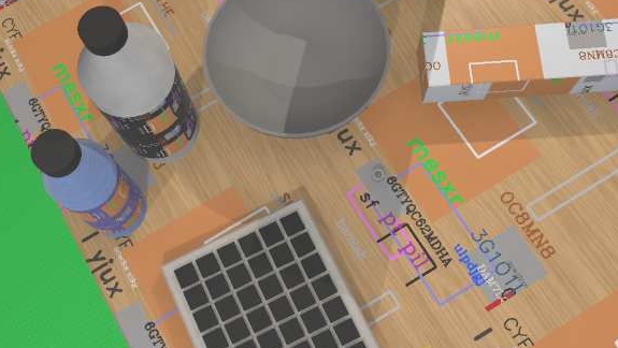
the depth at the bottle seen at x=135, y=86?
49.3 cm.
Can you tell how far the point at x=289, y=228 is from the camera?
59.0 cm.
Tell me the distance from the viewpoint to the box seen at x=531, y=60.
60.6 cm.
